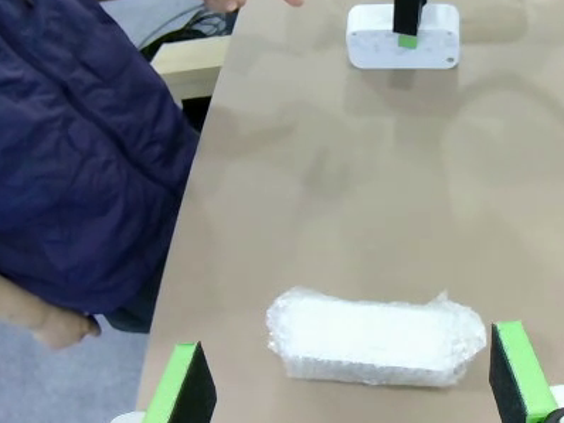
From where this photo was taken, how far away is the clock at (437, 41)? approx. 56.2cm
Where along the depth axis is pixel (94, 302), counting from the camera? approx. 67.7cm
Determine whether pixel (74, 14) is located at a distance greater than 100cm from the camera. nope
